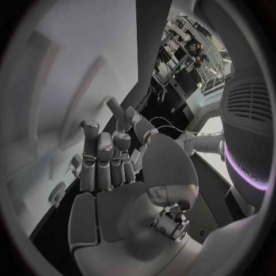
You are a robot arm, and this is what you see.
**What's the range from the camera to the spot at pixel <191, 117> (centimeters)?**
233 centimeters

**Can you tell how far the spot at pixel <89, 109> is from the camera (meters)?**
0.09 meters

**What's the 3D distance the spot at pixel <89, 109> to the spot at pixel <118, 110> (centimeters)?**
5 centimeters

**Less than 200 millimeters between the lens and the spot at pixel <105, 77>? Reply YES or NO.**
YES

